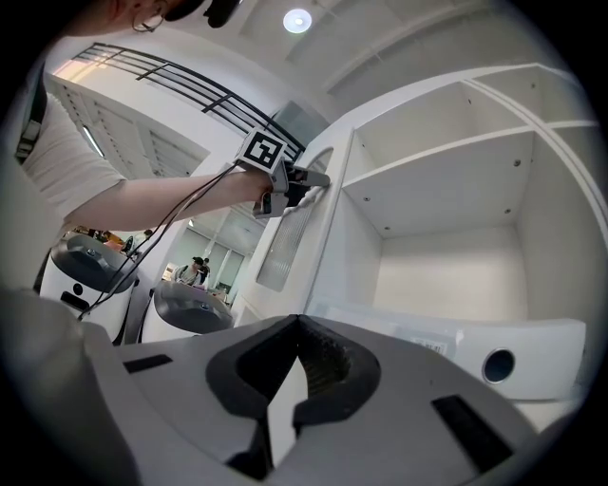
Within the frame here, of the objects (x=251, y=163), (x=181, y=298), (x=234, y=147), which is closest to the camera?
(x=251, y=163)

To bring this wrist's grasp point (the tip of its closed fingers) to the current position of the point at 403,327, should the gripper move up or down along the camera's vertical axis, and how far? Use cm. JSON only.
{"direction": "down", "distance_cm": 2.6}

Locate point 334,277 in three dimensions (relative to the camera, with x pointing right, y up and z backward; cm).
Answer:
(6.1, -6.4, -26.5)

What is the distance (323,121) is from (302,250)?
12.451ft

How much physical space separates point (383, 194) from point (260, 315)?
15.14 inches

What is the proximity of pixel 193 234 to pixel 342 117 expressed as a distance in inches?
213.83

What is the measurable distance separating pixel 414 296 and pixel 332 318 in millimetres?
265

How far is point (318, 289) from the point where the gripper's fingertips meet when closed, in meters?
0.137

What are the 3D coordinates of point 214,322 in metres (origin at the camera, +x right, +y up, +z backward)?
(-0.467, -0.415, -0.635)

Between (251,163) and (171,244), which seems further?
(171,244)

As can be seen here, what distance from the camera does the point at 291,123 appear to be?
273.5 centimetres

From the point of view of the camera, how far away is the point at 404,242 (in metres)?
0.371

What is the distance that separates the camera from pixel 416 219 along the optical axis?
0.302 metres

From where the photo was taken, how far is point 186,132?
1.099 metres

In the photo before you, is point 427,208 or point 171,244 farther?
point 171,244

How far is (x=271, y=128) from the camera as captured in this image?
2.008 m

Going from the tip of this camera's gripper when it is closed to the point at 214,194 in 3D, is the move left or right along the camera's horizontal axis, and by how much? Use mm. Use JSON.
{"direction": "left", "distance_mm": 145}

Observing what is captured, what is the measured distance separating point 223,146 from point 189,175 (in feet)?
4.632

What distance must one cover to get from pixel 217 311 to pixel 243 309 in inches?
18.21

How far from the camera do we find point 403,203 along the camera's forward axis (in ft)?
0.915

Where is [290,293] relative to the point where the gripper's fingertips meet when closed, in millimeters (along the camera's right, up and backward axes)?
(-15, -37, -144)

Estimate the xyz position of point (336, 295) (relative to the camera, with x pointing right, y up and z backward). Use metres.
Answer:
(0.066, -0.100, -0.264)

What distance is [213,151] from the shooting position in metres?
1.283

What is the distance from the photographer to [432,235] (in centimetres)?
31.2

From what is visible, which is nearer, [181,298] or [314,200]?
[314,200]

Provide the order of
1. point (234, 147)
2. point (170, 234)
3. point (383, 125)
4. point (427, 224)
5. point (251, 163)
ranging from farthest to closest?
point (234, 147) > point (170, 234) > point (383, 125) > point (427, 224) > point (251, 163)

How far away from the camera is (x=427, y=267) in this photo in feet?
0.967
